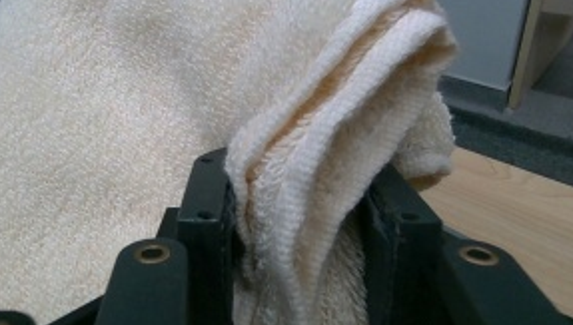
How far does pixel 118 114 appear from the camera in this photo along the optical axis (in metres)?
0.101

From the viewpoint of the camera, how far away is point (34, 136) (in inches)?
4.09

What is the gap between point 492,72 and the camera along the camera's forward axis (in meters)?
1.388

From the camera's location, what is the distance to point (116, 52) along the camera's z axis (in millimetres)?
104

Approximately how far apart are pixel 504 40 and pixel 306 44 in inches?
55.49

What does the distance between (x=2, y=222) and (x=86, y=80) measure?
4.1cm

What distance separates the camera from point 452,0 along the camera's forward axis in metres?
1.310

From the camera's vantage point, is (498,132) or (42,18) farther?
(498,132)

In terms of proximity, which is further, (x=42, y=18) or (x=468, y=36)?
(x=468, y=36)

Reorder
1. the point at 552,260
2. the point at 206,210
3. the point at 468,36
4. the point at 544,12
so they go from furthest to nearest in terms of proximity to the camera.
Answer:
the point at 468,36 → the point at 544,12 → the point at 552,260 → the point at 206,210

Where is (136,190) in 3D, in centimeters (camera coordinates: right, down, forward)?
(-3.4, 0.6, 9.5)

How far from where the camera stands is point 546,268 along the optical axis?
0.350 m

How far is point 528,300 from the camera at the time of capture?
2.50 inches

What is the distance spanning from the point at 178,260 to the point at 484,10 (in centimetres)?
142.1

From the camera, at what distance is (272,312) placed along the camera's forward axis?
3.31 inches

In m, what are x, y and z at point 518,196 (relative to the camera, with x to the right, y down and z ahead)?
(0.207, 0.031, 0.407)

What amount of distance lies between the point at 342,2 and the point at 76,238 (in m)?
0.076

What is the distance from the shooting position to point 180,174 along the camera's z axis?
3.74 inches

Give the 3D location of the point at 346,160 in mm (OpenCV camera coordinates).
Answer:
(11, 0, 84)

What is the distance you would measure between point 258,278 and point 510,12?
1.391m

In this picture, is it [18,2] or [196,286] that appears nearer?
[196,286]

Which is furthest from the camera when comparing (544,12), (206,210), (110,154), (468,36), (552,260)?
(468,36)

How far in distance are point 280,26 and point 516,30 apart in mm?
1392
